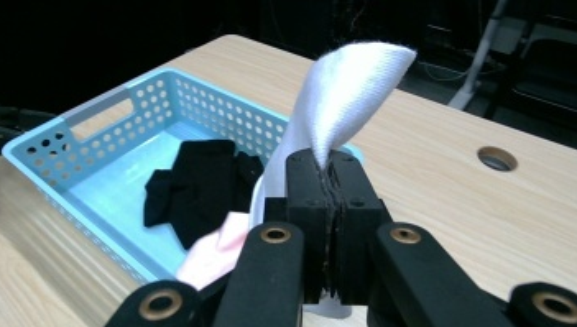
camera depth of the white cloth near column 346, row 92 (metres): 0.107
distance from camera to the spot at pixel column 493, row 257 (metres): 0.361
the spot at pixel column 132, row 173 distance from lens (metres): 0.432
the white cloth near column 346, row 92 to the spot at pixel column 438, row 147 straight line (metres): 0.416
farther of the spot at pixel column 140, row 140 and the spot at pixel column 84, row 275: spot at pixel column 140, row 140
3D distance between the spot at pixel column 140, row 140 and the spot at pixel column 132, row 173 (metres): 0.054
